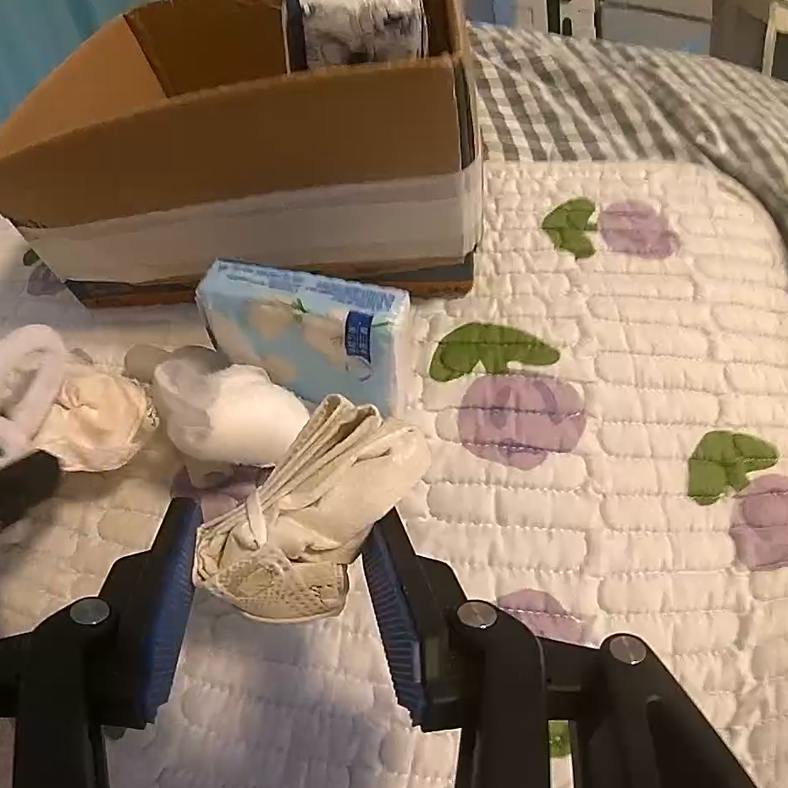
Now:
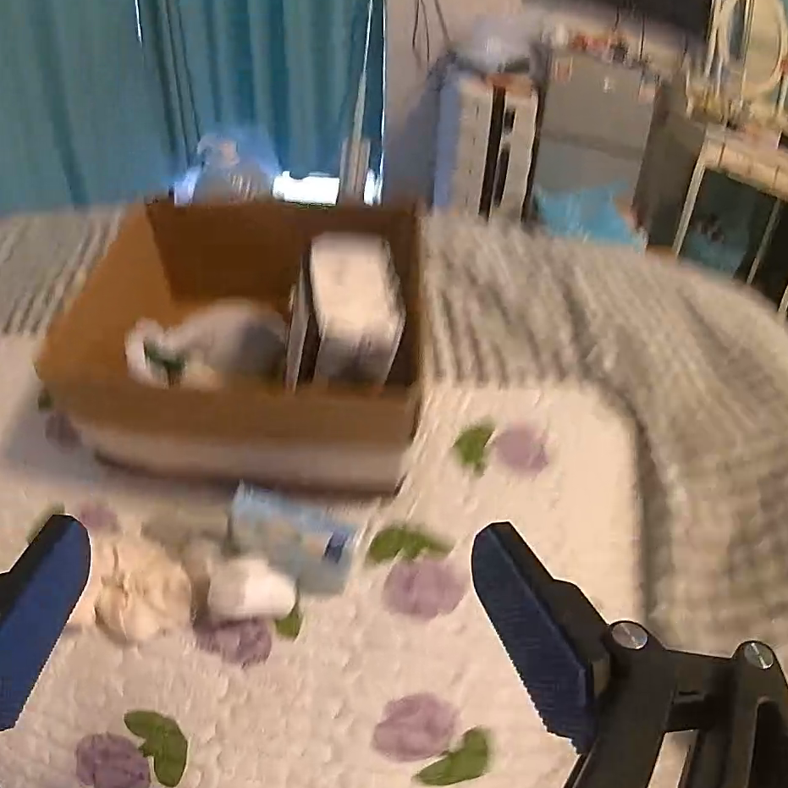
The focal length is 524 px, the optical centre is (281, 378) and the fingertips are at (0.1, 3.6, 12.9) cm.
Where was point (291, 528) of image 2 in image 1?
[286, 305]
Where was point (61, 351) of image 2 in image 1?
[7, 142]
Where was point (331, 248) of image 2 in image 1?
out of view
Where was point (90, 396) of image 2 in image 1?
[44, 185]
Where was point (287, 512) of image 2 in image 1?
[280, 283]
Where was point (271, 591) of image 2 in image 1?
[266, 418]
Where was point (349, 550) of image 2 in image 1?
[383, 338]
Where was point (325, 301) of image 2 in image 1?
out of view
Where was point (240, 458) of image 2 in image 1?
[226, 233]
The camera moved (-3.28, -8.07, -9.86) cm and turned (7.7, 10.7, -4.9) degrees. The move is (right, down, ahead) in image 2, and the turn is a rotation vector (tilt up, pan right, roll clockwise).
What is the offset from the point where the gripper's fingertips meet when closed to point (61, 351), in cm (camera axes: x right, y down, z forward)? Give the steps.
Same point in image 1: (7, 142)
Lens distortion: too large to triangulate
Depth ≈ 30.2 cm
Right of the camera ≈ -13.6 cm
Down from the camera ≈ -1.6 cm
Offset = (right, down, depth) − fingertips = (-13.6, -1.6, 30.2) − (0.1, 3.6, 12.9) = (-13.7, -5.2, 17.3) cm
Between the fingers? no
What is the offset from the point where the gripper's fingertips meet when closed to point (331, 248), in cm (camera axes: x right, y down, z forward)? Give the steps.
Same point in image 1: out of view, so can't triangulate
Depth ≈ 30.5 cm
Right of the camera ≈ 3.0 cm
Down from the camera ≈ -7.8 cm
Offset = (right, down, depth) − fingertips = (3.0, -7.8, 30.5) − (0.1, 3.6, 12.9) = (2.9, -11.4, 17.6) cm
Between the fingers? no
